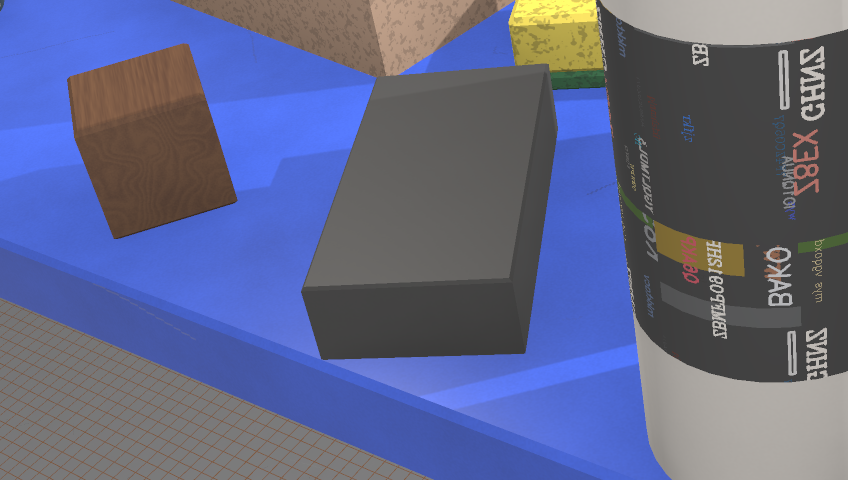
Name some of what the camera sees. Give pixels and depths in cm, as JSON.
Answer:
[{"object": "cube", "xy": [149, 141], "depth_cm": 40.6}]

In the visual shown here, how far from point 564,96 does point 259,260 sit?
0.115 metres

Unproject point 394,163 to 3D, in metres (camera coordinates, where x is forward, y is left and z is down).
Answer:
(0.382, 0.008, -0.021)

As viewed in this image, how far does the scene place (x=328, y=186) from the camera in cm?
42.5

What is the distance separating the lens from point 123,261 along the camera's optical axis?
0.412 meters

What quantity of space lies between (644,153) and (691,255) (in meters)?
0.022

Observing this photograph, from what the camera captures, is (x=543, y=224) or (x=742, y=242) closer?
(x=742, y=242)

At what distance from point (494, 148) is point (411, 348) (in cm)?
6.5

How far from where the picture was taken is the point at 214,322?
1.248 feet

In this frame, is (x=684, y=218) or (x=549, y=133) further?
(x=549, y=133)

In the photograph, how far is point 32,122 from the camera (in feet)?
1.622

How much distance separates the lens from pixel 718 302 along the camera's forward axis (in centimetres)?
25.8

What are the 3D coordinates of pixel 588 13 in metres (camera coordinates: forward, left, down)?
(0.428, -0.052, -0.071)

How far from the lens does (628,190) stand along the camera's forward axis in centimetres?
26.3

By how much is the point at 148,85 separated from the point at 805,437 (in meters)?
0.230

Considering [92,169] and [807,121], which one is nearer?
[807,121]

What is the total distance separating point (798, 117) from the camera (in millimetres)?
229

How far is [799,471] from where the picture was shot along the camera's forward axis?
0.279 m
